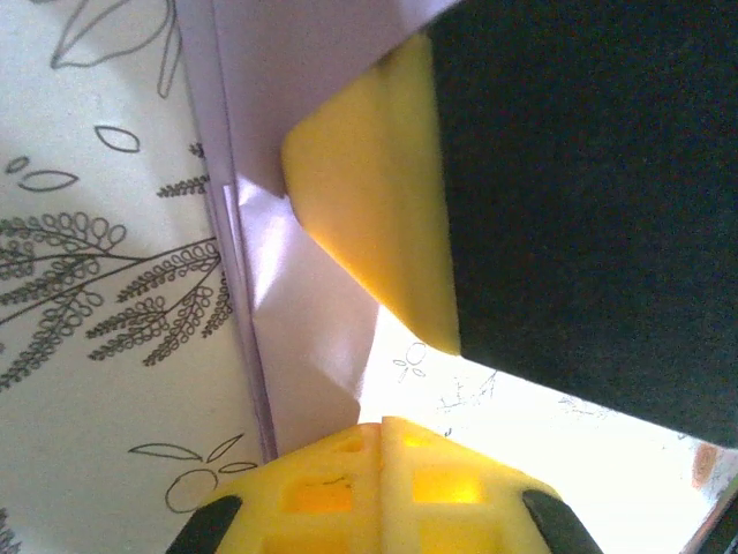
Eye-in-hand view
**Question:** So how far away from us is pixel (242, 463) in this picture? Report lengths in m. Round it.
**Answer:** ~0.08 meters.

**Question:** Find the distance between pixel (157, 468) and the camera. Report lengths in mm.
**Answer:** ~73 millimeters.

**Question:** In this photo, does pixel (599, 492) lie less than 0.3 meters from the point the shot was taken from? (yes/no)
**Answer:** Yes.

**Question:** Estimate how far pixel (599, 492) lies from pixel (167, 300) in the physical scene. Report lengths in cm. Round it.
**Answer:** ~18 centimeters.

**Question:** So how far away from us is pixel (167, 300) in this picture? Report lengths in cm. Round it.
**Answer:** ~7 centimeters.

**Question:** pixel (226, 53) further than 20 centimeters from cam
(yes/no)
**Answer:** No.

